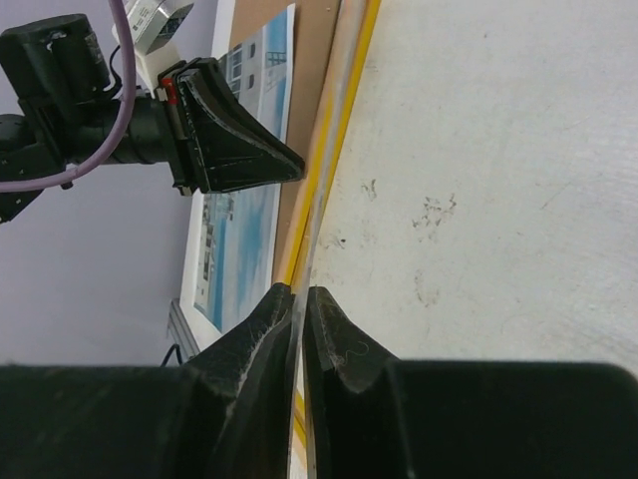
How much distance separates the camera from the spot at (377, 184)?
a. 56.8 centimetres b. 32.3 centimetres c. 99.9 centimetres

b

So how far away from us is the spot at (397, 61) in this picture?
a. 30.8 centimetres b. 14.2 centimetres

a

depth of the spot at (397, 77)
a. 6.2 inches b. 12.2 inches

b

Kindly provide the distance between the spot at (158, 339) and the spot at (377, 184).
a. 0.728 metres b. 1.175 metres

a

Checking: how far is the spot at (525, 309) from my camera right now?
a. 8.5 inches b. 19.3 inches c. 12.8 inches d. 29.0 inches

a

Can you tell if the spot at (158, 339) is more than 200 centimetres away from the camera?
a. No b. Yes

a

